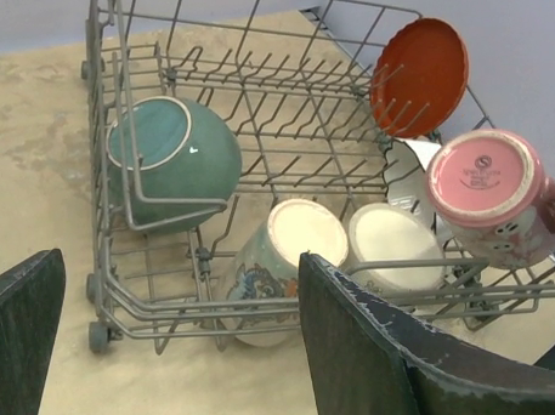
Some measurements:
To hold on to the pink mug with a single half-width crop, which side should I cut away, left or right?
left
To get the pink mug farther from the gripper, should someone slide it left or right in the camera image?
right
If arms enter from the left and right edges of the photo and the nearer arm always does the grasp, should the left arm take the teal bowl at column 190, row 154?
yes
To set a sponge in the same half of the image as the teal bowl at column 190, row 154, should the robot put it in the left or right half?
left
